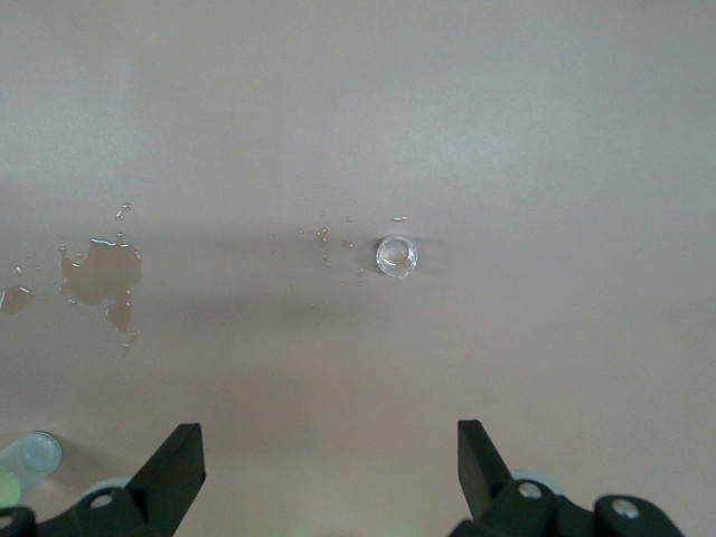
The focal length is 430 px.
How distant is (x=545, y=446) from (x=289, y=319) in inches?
17.30

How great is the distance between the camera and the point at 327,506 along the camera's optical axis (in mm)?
692

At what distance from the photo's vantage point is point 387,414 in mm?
658

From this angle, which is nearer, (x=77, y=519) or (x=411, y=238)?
(x=77, y=519)

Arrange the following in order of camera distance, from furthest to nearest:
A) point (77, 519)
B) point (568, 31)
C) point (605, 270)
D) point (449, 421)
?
point (449, 421), point (605, 270), point (568, 31), point (77, 519)

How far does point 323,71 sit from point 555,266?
1.356 ft

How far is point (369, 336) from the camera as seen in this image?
2.077 ft

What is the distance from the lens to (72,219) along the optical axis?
1.995 ft

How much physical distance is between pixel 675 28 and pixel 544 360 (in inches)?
18.41

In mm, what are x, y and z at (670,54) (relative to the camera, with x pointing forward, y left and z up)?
(551, -399, 278)

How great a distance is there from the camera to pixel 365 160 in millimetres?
584

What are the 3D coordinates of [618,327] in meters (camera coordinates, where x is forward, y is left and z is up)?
(0.622, -0.373, -0.083)

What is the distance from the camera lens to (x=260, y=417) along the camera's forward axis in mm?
663

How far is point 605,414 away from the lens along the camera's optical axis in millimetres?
650

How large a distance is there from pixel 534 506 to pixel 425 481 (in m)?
0.648

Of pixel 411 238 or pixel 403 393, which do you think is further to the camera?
pixel 403 393

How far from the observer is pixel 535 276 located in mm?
611
